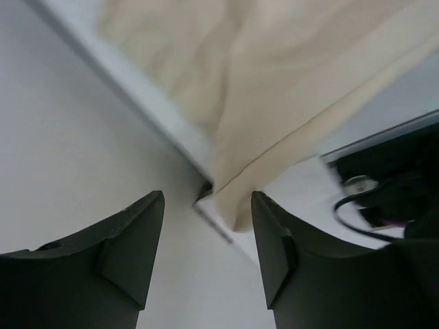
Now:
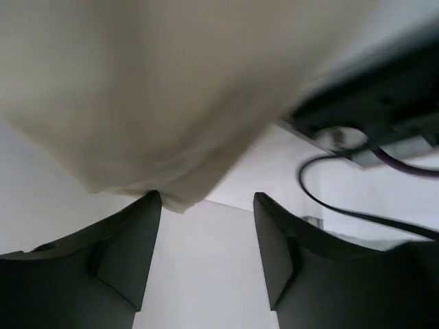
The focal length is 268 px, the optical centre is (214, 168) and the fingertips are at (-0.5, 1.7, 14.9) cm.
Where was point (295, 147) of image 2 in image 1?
[332, 195]
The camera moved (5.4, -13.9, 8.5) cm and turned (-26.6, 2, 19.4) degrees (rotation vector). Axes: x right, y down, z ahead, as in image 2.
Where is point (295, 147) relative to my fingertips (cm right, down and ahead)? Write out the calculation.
Same point in image 1: (332, 195)
Lens distortion: small
With the camera's turn undone = (332, 195) rotated by (26.6, -2, -19.4) degrees = (312, 24)
Disparity in y = 24 - 147 = -123 px
Pixels from centre = 24 - 168 = -144 px
Depth = (focal length * move down - pixels from centre * move ahead) / disparity = (268 * (-13.9) - (-144) * 8.5) / (-123) = (-3725.2 - (-1224)) / (-123) = -2501.2 / (-123) = 20.3 cm
Right of the camera = (x - centre x) * depth / focal length = (295 - 214) * 20.3 / 268 = 6.1 cm
Down from the camera = (y - centre y) * depth / focal length = (147 - 168) * 20.3 / 268 = -1.6 cm
Offset = (right, down, depth) - fingertips = (6.1, -1.6, 20.3) - (-0.5, 1.7, 14.9) = (6.6, -3.3, 5.4) cm
Is that point where the fingertips would close? no
